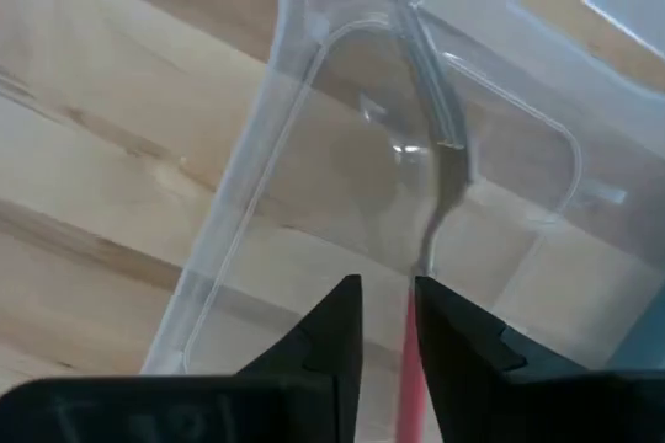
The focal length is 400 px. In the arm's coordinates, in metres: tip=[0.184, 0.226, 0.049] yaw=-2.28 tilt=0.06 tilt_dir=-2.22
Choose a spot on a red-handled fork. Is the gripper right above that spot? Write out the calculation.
Red-handled fork: at (429, 234)
Spot straight below the gripper: (372, 216)
Error right in the picture ≈ 0.023 m
Error up in the picture ≈ -0.009 m
Picture right, in the arm's axes = (cos(yaw), sin(yaw)) = (cos(-2.28), sin(-2.28)) = (-0.651, -0.759)
Picture up, in the arm's axes = (-sin(yaw), cos(yaw)) = (0.759, -0.651)
Move = error right * picture right + error up * picture up = 0.023 * (-0.651, -0.759) + (-0.009) * (0.759, -0.651) = (-0.022, -0.012) m
Target = tip + move = (0.184, 0.226) + (-0.022, -0.012) = (0.162, 0.214) m
Distance to move = sqrt((-0.022)^2 + (-0.012)^2) = 0.025 m
Lined up (within 0.02 m)? 0.025 >= 0.02, so no
